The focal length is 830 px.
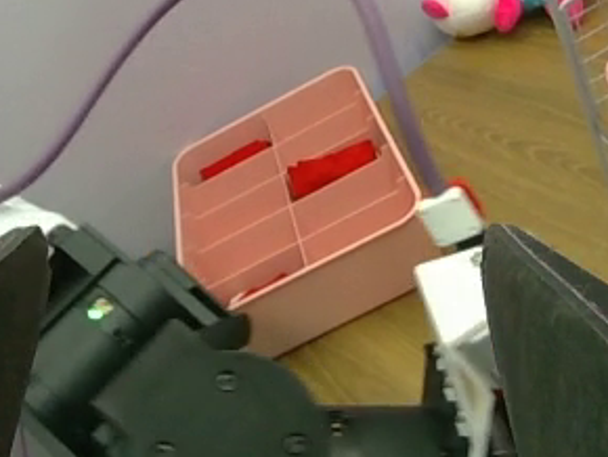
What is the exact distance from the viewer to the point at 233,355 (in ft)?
0.848

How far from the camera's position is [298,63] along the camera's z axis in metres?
0.986

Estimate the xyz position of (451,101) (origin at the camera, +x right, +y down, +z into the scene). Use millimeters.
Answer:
(168, -145, 929)

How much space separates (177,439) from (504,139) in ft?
2.151

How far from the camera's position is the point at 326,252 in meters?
0.748

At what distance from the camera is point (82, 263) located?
0.337 meters

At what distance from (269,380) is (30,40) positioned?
0.671 meters

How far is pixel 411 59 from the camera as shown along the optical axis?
1057 mm

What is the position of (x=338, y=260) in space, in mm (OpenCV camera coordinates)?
(29, 26, 702)

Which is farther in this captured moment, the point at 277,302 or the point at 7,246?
the point at 277,302

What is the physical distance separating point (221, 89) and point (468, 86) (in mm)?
285

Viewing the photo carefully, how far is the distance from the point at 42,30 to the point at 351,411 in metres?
0.636

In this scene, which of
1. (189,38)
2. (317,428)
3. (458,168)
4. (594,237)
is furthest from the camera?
(189,38)

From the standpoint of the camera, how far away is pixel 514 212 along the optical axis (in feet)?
2.487

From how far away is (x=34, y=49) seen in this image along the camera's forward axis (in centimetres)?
82.9

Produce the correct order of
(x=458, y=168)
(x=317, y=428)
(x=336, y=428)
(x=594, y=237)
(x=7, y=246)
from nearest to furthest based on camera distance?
(x=7, y=246) → (x=317, y=428) → (x=336, y=428) → (x=594, y=237) → (x=458, y=168)

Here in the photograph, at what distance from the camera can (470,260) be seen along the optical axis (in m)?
0.294

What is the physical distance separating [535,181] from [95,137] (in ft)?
1.528

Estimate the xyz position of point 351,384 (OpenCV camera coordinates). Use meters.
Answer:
(0.039, 0.128, 0.704)

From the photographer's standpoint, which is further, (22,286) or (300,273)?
(300,273)

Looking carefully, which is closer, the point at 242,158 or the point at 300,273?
the point at 300,273

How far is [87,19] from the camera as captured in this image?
2.764 feet

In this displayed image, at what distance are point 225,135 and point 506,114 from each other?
31.4cm
